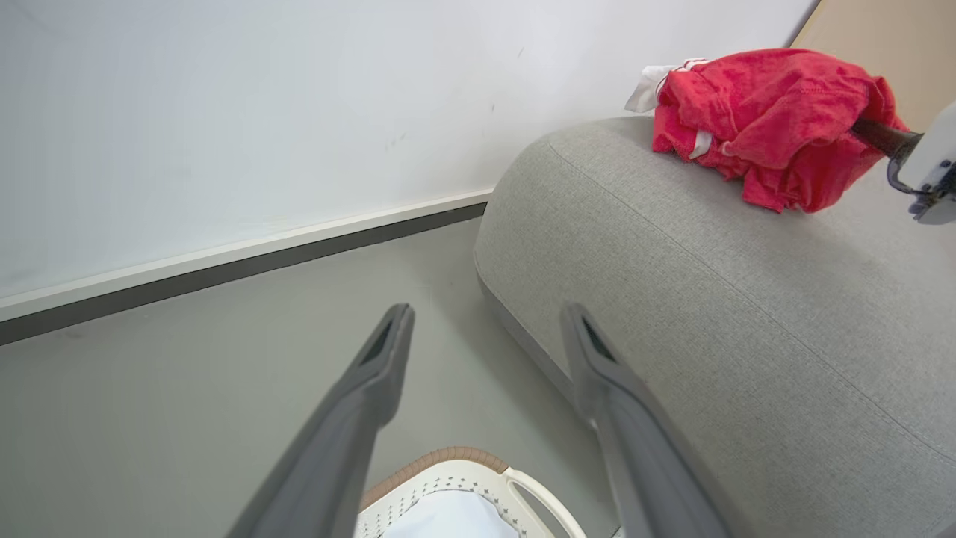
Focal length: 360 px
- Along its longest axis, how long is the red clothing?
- About 8.4 inches.
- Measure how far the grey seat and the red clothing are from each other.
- About 7.4 inches.
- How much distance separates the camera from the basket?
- About 14.2 inches.
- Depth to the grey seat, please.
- About 13.2 inches.
